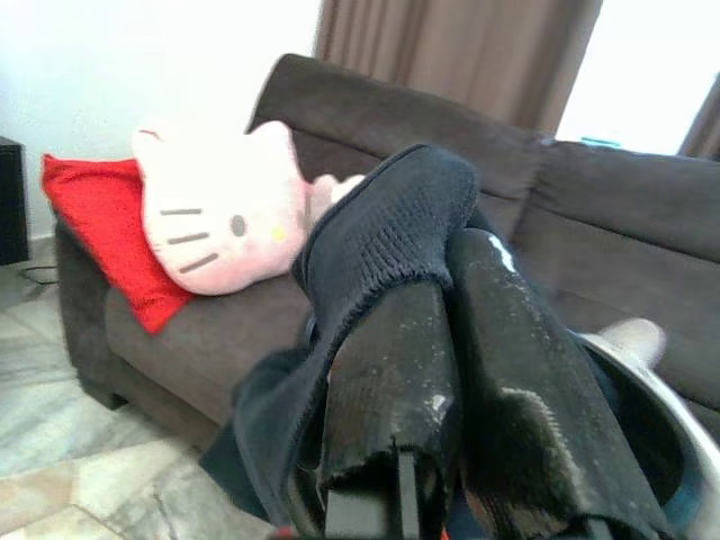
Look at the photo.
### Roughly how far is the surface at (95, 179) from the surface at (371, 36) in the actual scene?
The surface at (95, 179) and the surface at (371, 36) sit about 95.2 centimetres from each other.

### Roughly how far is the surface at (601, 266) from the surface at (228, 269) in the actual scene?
The surface at (601, 266) and the surface at (228, 269) sit about 76.2 centimetres from each other.

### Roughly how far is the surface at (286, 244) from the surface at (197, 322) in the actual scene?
The surface at (286, 244) and the surface at (197, 322) sit about 22.6 centimetres from each other.

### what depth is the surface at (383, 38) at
The distance from the camera to the surface at (383, 38) is 140.5 centimetres.

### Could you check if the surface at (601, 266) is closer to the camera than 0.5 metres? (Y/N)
N

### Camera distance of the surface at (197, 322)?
The surface at (197, 322) has a depth from the camera of 83.4 centimetres.

